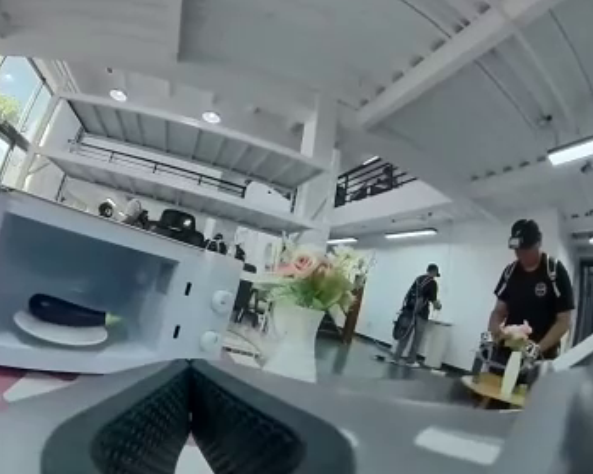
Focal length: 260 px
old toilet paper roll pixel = not in frame
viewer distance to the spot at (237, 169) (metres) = 2.0
